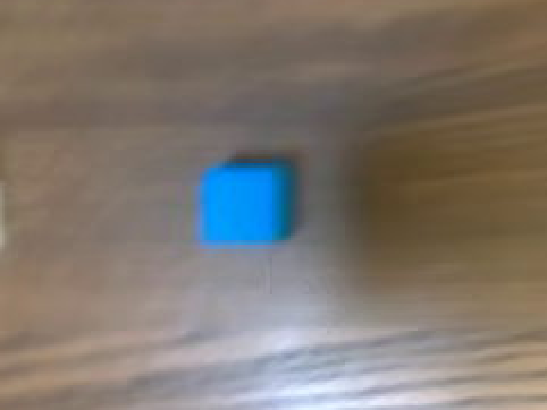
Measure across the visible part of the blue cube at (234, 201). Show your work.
Actual span ≈ 3.5 cm
Opposite edges: (196, 201), (296, 201)
Apparent span = 296 - 196 = 100 px
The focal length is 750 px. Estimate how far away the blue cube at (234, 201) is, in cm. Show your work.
Distance = focal length · actual span / apparent span = 750 · 3.5 / 100 = 26.2 cm
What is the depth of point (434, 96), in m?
0.26
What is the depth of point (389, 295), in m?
0.27
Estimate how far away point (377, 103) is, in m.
0.26
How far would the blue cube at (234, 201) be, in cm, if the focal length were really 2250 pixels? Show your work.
Distance = focal length · actual span / apparent span = 2250 · 3.5 / 100 = 78.8 cm
